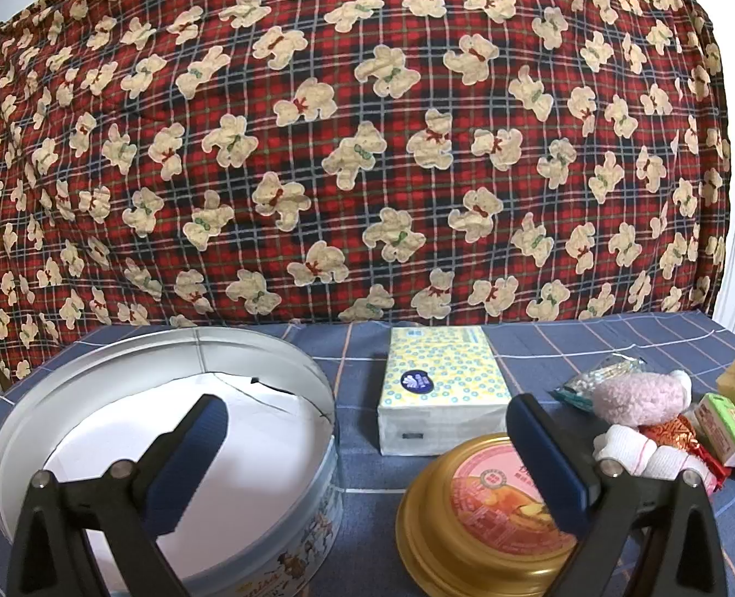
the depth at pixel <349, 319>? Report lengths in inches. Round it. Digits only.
18
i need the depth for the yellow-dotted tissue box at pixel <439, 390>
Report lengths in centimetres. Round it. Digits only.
22
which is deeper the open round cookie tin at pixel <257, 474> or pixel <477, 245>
pixel <477, 245>
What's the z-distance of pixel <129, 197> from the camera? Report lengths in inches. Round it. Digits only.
15
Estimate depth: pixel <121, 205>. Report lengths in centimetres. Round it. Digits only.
38
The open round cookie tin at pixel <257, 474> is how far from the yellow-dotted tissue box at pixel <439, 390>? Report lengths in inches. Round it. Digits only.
5
